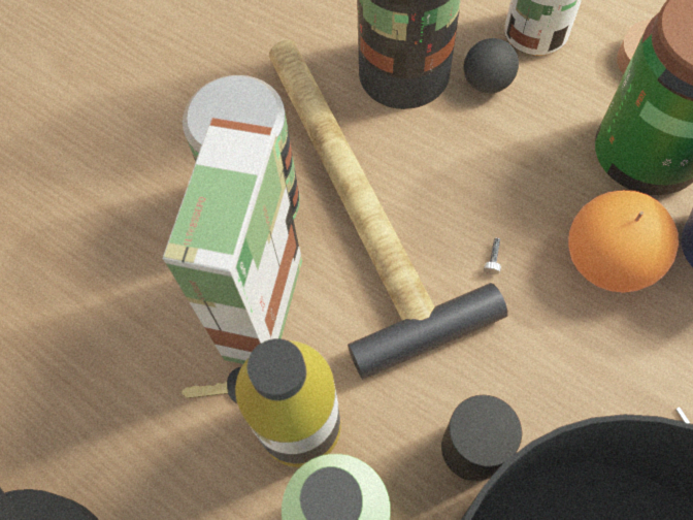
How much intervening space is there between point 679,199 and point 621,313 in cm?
10.5

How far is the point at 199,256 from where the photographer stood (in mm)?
383

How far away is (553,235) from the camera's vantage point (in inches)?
22.76

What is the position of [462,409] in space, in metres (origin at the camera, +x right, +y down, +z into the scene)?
(0.070, 0.090, 0.467)

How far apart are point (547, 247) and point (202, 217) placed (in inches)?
11.33

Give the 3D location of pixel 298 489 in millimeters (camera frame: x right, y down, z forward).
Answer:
(-25, 118, 393)

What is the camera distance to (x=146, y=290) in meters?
0.570

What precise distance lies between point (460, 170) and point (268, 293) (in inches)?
8.14

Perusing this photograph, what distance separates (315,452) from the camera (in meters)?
0.481

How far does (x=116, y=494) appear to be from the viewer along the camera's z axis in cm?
51.0

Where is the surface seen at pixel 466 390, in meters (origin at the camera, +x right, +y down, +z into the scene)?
(0.082, 0.090, 0.532)

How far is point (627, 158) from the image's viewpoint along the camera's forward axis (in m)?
0.560

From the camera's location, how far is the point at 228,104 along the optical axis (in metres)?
0.488

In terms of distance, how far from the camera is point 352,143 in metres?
0.617

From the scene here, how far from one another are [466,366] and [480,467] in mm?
93

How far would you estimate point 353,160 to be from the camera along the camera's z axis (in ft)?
1.914

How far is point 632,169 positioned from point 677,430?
0.723ft
